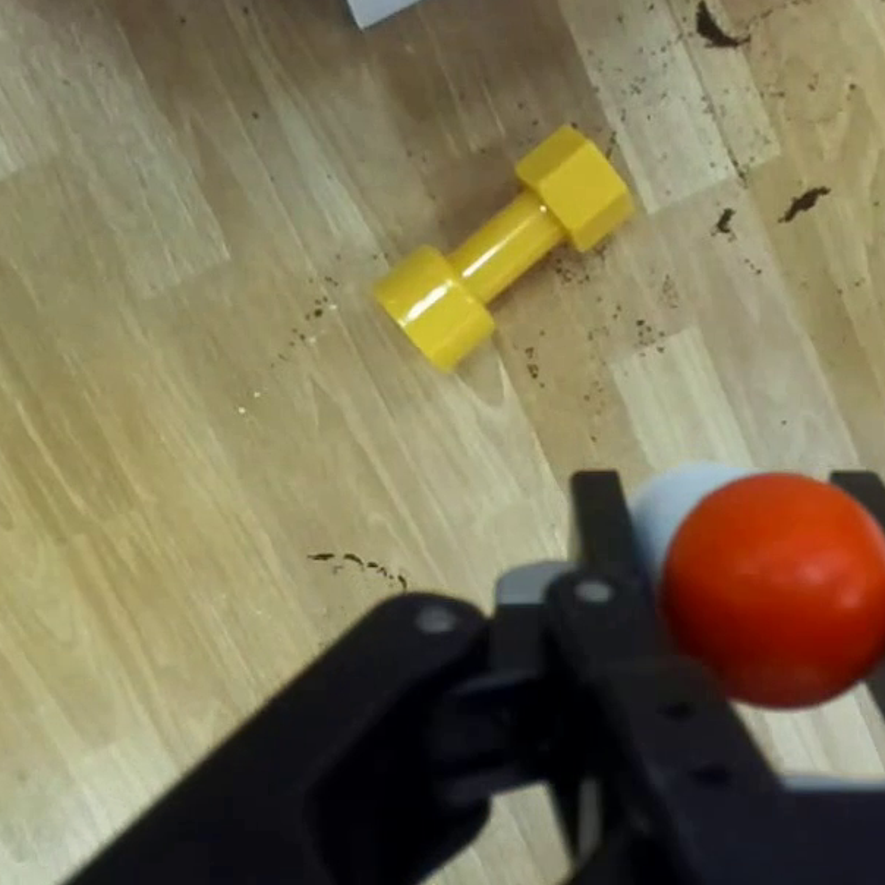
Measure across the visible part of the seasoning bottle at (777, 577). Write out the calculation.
Real size ≈ 3.2 cm
Edge pixels: (737, 467), (823, 702)
Size in the image = √((823 - 737)² + (702 - 467)²) = 250 px
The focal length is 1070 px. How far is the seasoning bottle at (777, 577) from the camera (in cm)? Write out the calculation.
Depth = focal length × real size / size in the image = 1070 × 3.2 / 250 = 13.7 cm
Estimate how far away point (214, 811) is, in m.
0.090
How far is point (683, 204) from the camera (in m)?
0.299
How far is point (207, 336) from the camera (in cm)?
29.5
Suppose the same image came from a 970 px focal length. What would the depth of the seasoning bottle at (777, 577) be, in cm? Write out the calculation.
Depth = focal length × real size / size in the image = 970 × 3.2 / 250 = 12.4 cm
